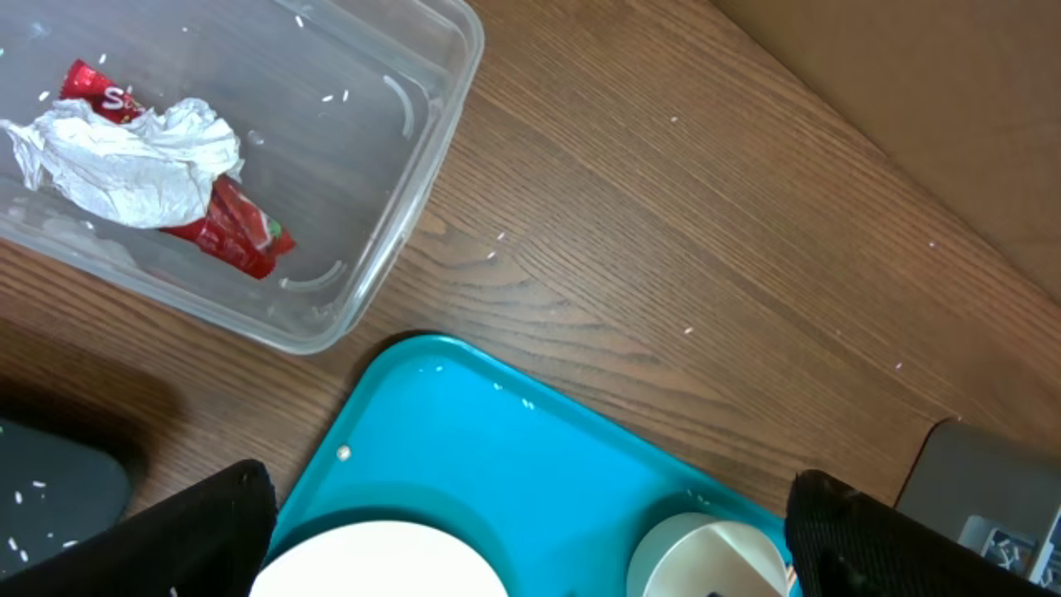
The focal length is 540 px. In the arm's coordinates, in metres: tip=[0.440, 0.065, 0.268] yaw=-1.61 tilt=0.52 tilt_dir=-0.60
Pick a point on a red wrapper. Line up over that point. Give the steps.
Red wrapper: at (237, 232)
Spot straight below the gripper: (412, 343)
Error right in the image ≈ -0.097 m
Error up in the image ≈ 0.066 m
Image right, in the arm's axes = (cos(yaw), sin(yaw)) = (cos(-1.61), sin(-1.61)) = (-0.039, -0.999)
Image up, in the arm's axes = (-sin(yaw), cos(yaw)) = (0.999, -0.039)
Move = error right × image right + error up × image up = -0.097 × (-0.039, -0.999) + 0.066 × (0.999, -0.039) = (0.070, 0.094) m
Goal = tip + move = (0.440, 0.065) + (0.070, 0.094) = (0.510, 0.159) m
Distance to move = √(0.070² + 0.094²) = 0.117 m
Already lined up (within 0.02 m)? 0.117 ≥ 0.02, so no
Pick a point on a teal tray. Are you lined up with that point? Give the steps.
Teal tray: at (488, 461)
Spot straight below the gripper: (412, 343)
Error right in the image ≈ 0.052 m
Error up in the image ≈ -0.083 m
Image right, in the arm's axes = (cos(yaw), sin(yaw)) = (cos(-1.61), sin(-1.61)) = (-0.039, -0.999)
Image up, in the arm's axes = (-sin(yaw), cos(yaw)) = (0.999, -0.039)
Move = error right × image right + error up × image up = 0.052 × (-0.039, -0.999) + (-0.083) × (0.999, -0.039) = (-0.085, -0.049) m
Goal = tip + move = (0.440, 0.065) + (-0.085, -0.049) = (0.355, 0.016) m
Distance to move = √((-0.085)² + (-0.049)²) = 0.098 m
Lined up (within 0.02 m)? 0.098 ≥ 0.02, so no
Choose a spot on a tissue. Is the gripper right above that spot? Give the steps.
Tissue: at (138, 168)
Spot straight below the gripper: (412, 343)
Error right in the image ≈ -0.137 m
Error up in the image ≈ 0.095 m
Image right, in the arm's axes = (cos(yaw), sin(yaw)) = (cos(-1.61), sin(-1.61)) = (-0.039, -0.999)
Image up, in the arm's axes = (-sin(yaw), cos(yaw)) = (0.999, -0.039)
Move = error right × image right + error up × image up = -0.137 × (-0.039, -0.999) + 0.095 × (0.999, -0.039) = (0.100, 0.133) m
Goal = tip + move = (0.440, 0.065) + (0.100, 0.133) = (0.540, 0.198) m
Distance to move = √(0.100² + 0.133²) = 0.166 m
Lined up (within 0.02 m)? 0.166 ≥ 0.02, so no
